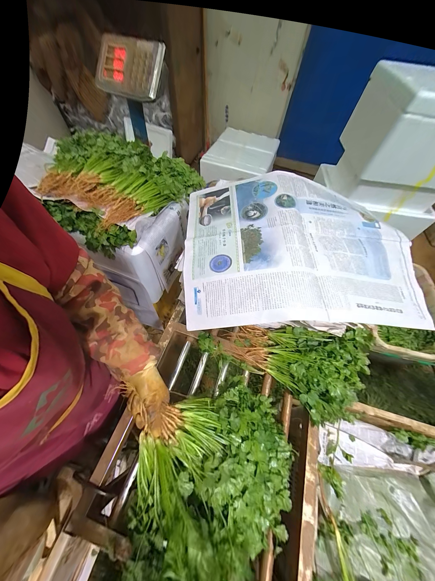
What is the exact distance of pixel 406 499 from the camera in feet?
1.71

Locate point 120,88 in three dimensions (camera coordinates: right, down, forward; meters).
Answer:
(-0.346, -0.722, 0.695)

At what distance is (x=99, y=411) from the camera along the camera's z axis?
510 mm

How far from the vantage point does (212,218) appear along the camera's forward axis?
18.35 inches

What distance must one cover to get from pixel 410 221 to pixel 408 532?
1.51 m

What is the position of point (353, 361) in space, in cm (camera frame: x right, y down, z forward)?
(33.4, 17.4, 47.9)

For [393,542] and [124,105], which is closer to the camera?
[393,542]

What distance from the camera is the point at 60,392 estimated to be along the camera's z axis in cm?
21.1

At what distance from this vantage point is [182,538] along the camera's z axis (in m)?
0.24

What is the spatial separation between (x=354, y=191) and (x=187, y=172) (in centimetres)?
105.7

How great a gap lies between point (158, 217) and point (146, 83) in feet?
1.57

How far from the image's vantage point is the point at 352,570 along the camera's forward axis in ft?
1.47

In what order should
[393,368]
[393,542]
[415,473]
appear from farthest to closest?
1. [393,368]
2. [415,473]
3. [393,542]

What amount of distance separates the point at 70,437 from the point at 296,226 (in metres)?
0.67

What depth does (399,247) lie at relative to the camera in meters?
0.47

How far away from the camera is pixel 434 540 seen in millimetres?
484

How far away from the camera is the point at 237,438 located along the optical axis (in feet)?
1.19

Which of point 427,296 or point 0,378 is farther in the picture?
point 427,296

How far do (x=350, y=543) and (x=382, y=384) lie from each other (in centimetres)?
111.1

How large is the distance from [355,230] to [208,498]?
0.60 m

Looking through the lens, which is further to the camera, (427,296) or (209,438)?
(427,296)

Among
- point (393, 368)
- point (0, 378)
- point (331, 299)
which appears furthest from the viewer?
point (393, 368)

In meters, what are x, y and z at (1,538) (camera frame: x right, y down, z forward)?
(-0.349, 0.399, 0.313)
